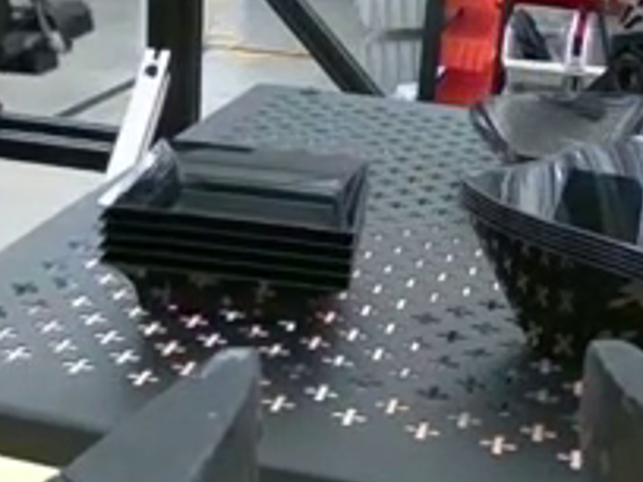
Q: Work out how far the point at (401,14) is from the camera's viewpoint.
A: approx. 297.1 cm
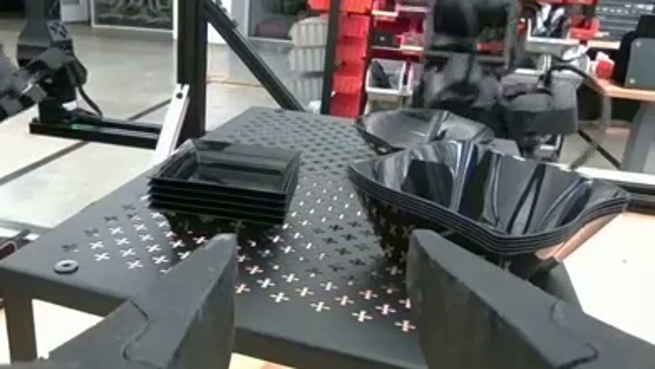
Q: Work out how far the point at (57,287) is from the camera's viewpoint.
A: approx. 21.1 cm
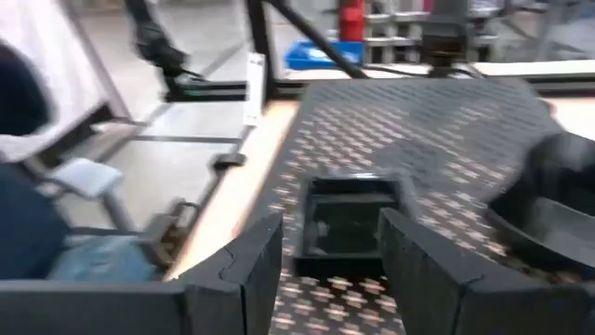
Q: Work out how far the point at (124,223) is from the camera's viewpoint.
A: approx. 91.1 cm
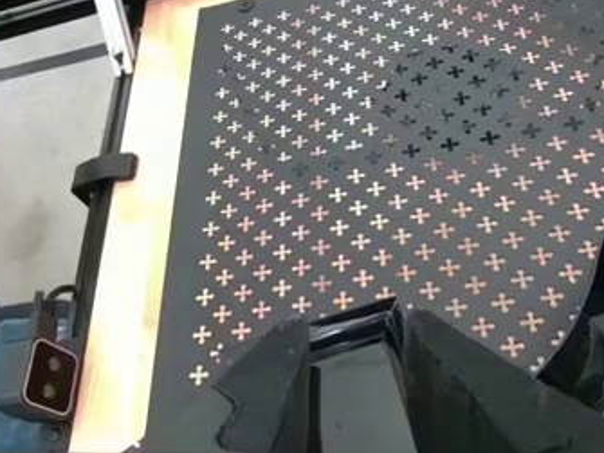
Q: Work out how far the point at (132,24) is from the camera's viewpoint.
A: approx. 59.0 cm
